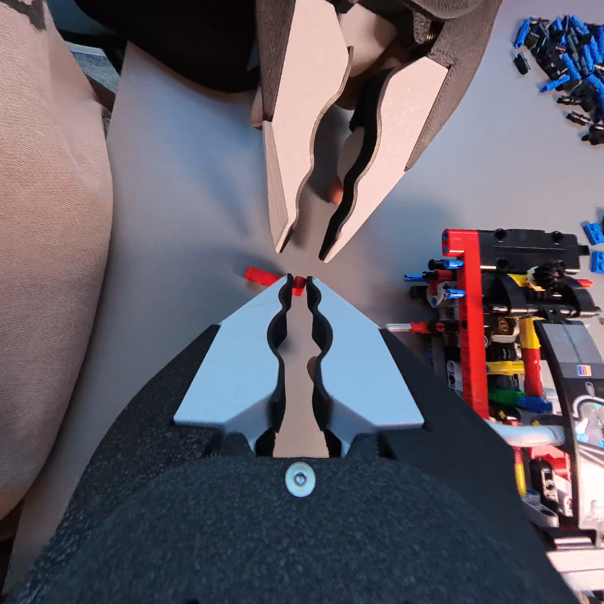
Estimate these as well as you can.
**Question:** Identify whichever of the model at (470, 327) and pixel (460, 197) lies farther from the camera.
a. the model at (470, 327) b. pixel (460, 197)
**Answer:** b. pixel (460, 197)

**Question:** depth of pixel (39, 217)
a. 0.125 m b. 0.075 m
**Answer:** a. 0.125 m

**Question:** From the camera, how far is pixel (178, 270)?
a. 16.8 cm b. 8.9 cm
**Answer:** a. 16.8 cm

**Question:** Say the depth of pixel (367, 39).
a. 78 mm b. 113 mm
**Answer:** b. 113 mm

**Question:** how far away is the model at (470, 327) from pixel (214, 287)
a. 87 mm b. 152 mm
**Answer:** b. 152 mm

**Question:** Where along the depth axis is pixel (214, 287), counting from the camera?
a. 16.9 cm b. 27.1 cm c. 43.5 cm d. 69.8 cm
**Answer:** a. 16.9 cm

